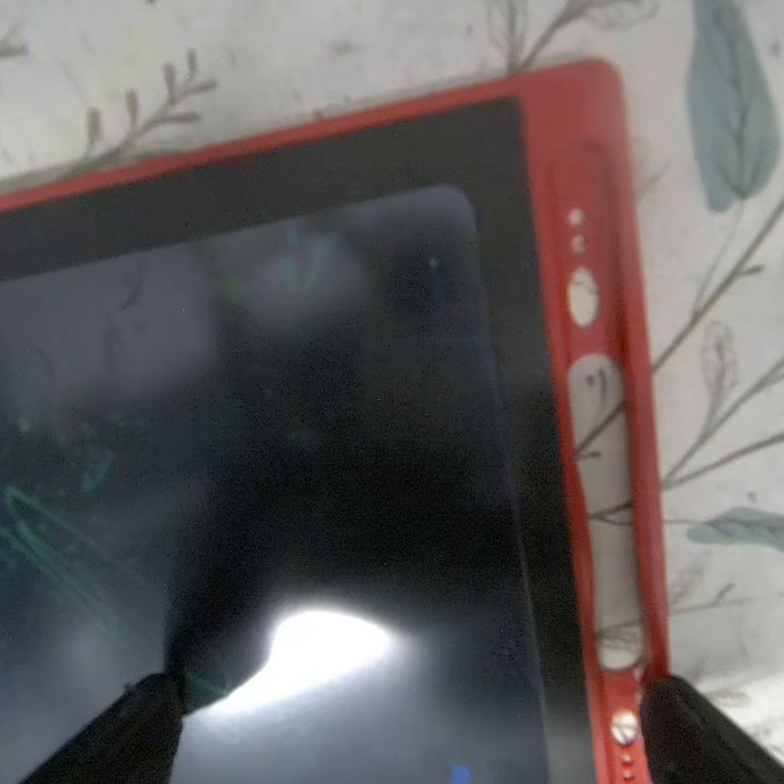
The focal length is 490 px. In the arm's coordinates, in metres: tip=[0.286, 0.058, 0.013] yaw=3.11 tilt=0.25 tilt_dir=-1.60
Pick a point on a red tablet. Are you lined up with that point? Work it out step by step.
Red tablet: at (271, 422)
Spot straight below the gripper: (422, 693)
Error right in the picture ≈ -0.027 m
Error up in the picture ≈ 0.052 m
Picture right, in the arm's axes = (cos(yaw), sin(yaw)) = (cos(3.11), sin(3.11)) = (-1.000, 0.032)
Picture up, in the arm's axes = (-sin(yaw), cos(yaw)) = (-0.032, -1.000)
Move = error right × picture right + error up × picture up = -0.027 × (-1.000, 0.032) + 0.052 × (-0.032, -1.000) = (0.025, -0.053) m
Target = tip + move = (0.286, 0.058) + (0.025, -0.053) = (0.311, 0.005) m
Length of the move = √(0.025² + (-0.053)²) = 0.059 m
Lined up (within 0.02 m)? 0.059 ≥ 0.02, so no
